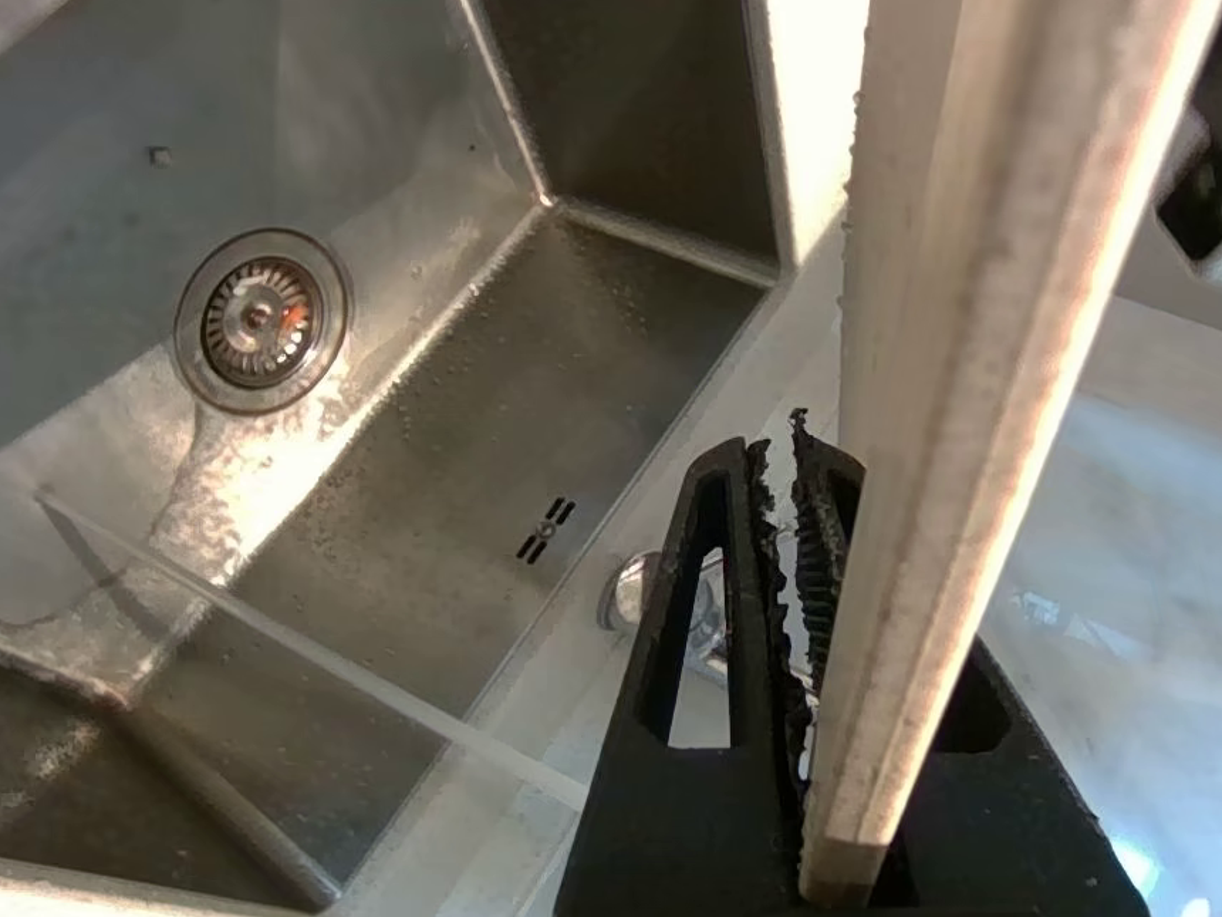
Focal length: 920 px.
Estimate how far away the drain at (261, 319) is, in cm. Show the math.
Actual size ≈ 11.3 cm
Endpoints: (241, 413), (280, 231)
Size in pixels = sqrt((280 - 241)^2 + (413 - 231)^2) = 186 px
Distance from the camera = focal length * actual size / size in pixels = 920 * 11.3 / 186 = 55.9 cm
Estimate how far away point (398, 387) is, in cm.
65.4
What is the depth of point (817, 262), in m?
0.677
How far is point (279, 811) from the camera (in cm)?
53.3
